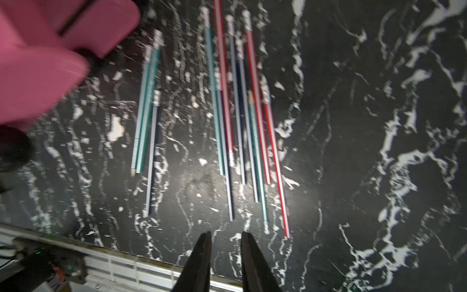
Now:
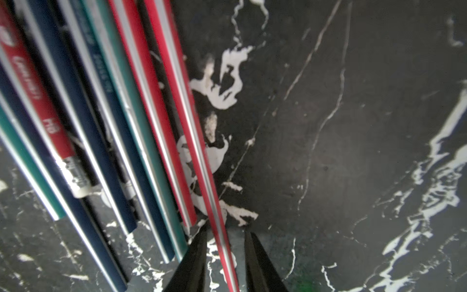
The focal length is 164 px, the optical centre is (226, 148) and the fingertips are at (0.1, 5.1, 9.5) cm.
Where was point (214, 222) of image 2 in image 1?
[279, 186]
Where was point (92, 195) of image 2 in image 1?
[233, 168]
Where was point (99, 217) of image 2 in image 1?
[232, 178]
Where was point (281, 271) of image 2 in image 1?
[314, 224]
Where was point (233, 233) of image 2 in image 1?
[287, 193]
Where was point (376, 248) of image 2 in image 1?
[372, 215]
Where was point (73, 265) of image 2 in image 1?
[215, 202]
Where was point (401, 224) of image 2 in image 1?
[383, 199]
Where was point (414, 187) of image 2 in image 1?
[381, 176]
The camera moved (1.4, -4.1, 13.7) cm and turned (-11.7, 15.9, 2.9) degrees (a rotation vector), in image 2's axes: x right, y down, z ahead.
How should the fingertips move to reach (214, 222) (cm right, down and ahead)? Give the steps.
Match in image 1: (279, 186)
Lens distortion: small
Without the rotation = (279, 186) rotated by (11.7, -15.9, -2.9) degrees = (232, 149)
Shift in y = 149 − 222 = -73 px
Pixels from centre = 149 − 148 = 1 px
Depth = (focal length × move down − pixels from centre × move ahead) / shift = (164 × (-4.1) − 1 × 13.7) / (-73) = (-672.4 − 13.7) / (-73) = -686.1 / (-73) = 9.4 cm
Right of the camera ≈ -0.7 cm
Down from the camera ≈ 4.0 cm
From the fingertips = (right, down, depth) − fingertips = (-0.7, 4.0, 9.4) − (0.1, 5.1, 9.5) = (-0.8, -1.1, -0.1) cm
If I closed now, would that point be between the fingertips? maybe
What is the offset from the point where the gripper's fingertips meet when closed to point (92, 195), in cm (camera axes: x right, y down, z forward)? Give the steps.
Match in image 1: (233, 168)
Lens distortion: small
Without the rotation = (233, 168) rotated by (11.7, -15.9, -2.9) degrees = (187, 135)
Shift in x = 187 − 92 = 95 px
Pixels from centre = 187 − 226 = -39 px
Depth = (focal length × move right − pixels from centre × move ahead) / shift = (164 × 1.4 − (-39) × 13.7) / 95 = (229.6 − (-534.3)) / 95 = 763.9 / 95 = 8.0 cm
Right of the camera = (x − centre x) × depth / focal length = (92 − 226) × 8.0 / 164 = -6.5 cm
Down from the camera = (y − centre y) × depth / focal length = (195 − 148) × 8.0 / 164 = 2.3 cm
From the fingertips = (right, down, depth) − fingertips = (-6.5, 2.3, 8.0) − (0.1, 5.1, 9.5) = (-6.6, -2.8, -1.5) cm
If I closed now, would that point be between the fingertips? no
